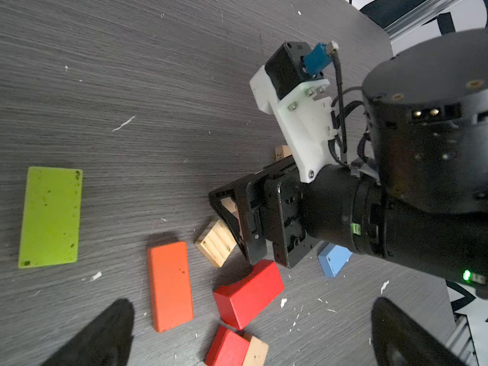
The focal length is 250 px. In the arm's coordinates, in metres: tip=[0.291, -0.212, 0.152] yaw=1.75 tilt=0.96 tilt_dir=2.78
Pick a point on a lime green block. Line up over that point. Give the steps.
Lime green block: pixel (53, 191)
Where the gripper would land: (147, 285)
Offset right in the picture ~ -0.071 m
Offset up in the picture ~ 0.060 m
Picture right, in the arm's axes = (cos(yaw), sin(yaw)) = (cos(1.75), sin(1.75)) = (-0.178, 0.984)
Picture up, in the arm's axes = (-sin(yaw), cos(yaw)) = (-0.984, -0.178)
Move = offset right * picture right + offset up * picture up = -0.071 * (-0.178, 0.984) + 0.060 * (-0.984, -0.178) = (-0.046, -0.081) m
Goal = tip + move = (0.291, -0.212) + (-0.046, -0.081) = (0.245, -0.293) m
Length of the move = sqrt((-0.046)**2 + (-0.081)**2) = 0.093 m
Lined up before moving (within 0.02 m)? 0.093 >= 0.02, so no
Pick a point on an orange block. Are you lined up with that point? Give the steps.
Orange block: pixel (168, 263)
Where the gripper would land: (147, 285)
Offset right in the picture ~ 0.013 m
Offset up in the picture ~ 0.016 m
Picture right, in the arm's axes = (cos(yaw), sin(yaw)) = (cos(1.75), sin(1.75)) = (-0.178, 0.984)
Picture up, in the arm's axes = (-sin(yaw), cos(yaw)) = (-0.984, -0.178)
Move = offset right * picture right + offset up * picture up = 0.013 * (-0.178, 0.984) + 0.016 * (-0.984, -0.178) = (-0.018, 0.010) m
Goal = tip + move = (0.291, -0.212) + (-0.018, 0.010) = (0.273, -0.202) m
Length of the move = sqrt((-0.018)**2 + 0.010**2) = 0.021 m
Lined up (within 0.02 m)? 0.021 >= 0.02, so no
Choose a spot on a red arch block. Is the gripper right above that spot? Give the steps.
Red arch block: pixel (244, 298)
Where the gripper would land: (147, 285)
Offset right in the picture ~ 0.080 m
Offset up in the picture ~ -0.013 m
Picture right, in the arm's axes = (cos(yaw), sin(yaw)) = (cos(1.75), sin(1.75)) = (-0.178, 0.984)
Picture up, in the arm's axes = (-sin(yaw), cos(yaw)) = (-0.984, -0.178)
Move = offset right * picture right + offset up * picture up = 0.080 * (-0.178, 0.984) + (-0.013) * (-0.984, -0.178) = (-0.001, 0.081) m
Goal = tip + move = (0.291, -0.212) + (-0.001, 0.081) = (0.290, -0.131) m
Length of the move = sqrt((-0.001)**2 + 0.081**2) = 0.081 m
Lined up (within 0.02 m)? 0.081 >= 0.02, so no
